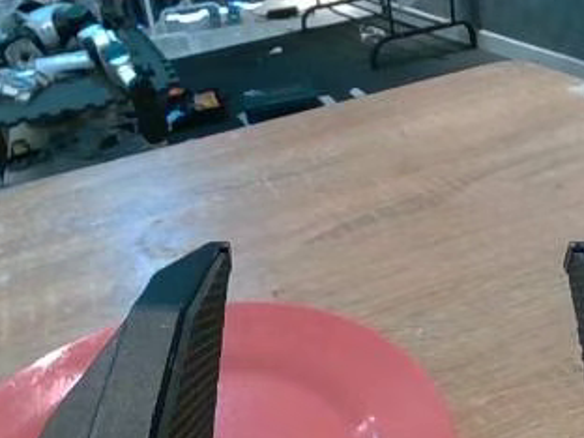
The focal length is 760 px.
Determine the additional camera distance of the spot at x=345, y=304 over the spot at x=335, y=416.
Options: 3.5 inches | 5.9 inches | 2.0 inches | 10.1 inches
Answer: 3.5 inches
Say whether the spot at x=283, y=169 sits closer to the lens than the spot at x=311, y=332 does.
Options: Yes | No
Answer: No
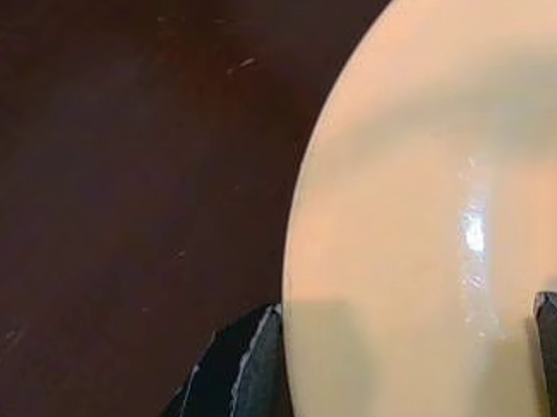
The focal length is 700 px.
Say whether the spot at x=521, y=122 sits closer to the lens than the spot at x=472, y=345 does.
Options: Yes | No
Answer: No
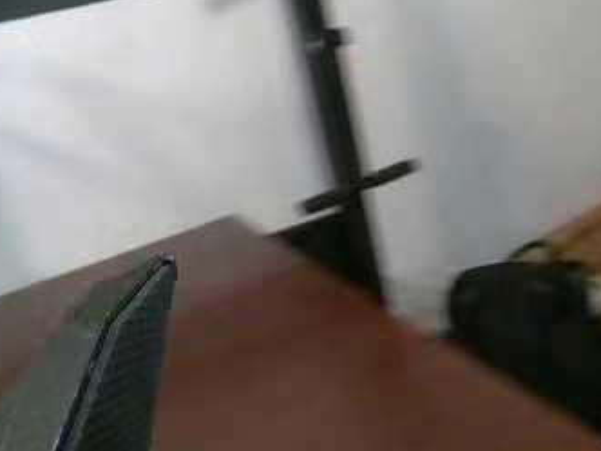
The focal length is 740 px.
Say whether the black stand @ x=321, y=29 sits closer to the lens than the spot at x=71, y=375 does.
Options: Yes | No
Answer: No
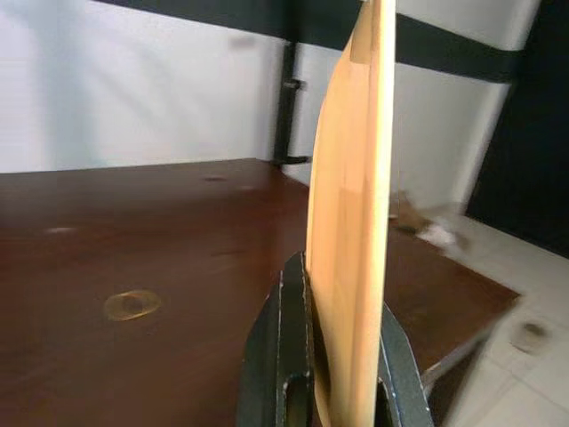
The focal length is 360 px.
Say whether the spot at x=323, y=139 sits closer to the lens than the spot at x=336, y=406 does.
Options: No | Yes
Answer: No
